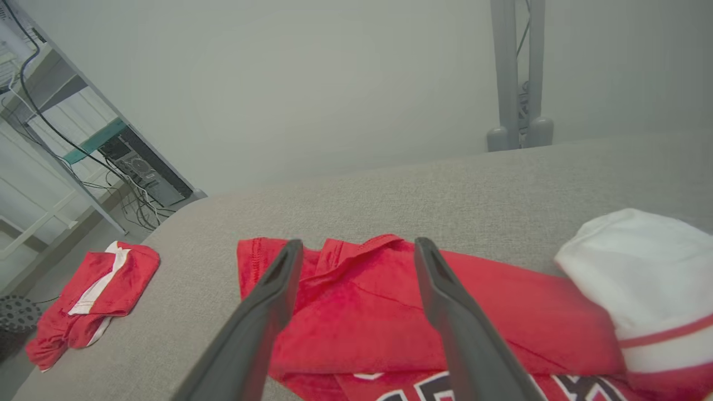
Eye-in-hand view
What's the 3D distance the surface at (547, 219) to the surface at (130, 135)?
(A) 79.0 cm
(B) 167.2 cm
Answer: (B)
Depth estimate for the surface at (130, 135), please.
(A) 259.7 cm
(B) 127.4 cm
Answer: (B)
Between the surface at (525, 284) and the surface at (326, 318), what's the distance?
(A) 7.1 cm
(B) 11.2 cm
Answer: (B)
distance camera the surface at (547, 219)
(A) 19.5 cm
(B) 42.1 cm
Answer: (A)
